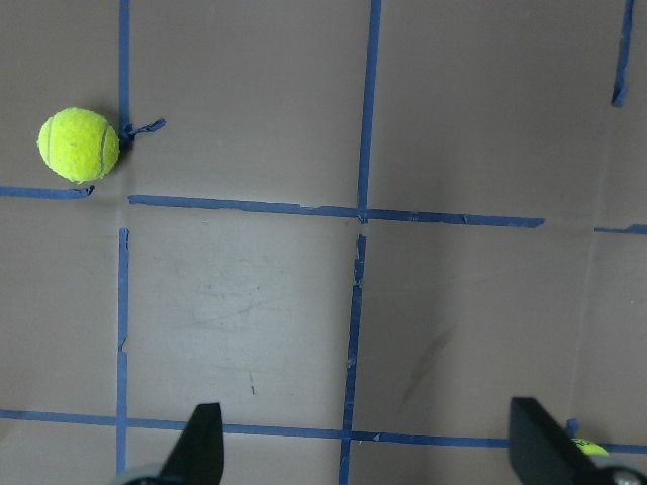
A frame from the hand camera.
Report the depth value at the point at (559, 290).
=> 0.487 m
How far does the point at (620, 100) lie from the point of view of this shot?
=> 0.462 m
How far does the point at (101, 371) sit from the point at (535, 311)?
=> 0.463 m
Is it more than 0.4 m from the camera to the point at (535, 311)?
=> yes
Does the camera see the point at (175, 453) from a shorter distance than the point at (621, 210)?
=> yes
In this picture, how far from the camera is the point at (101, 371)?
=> 0.498 m
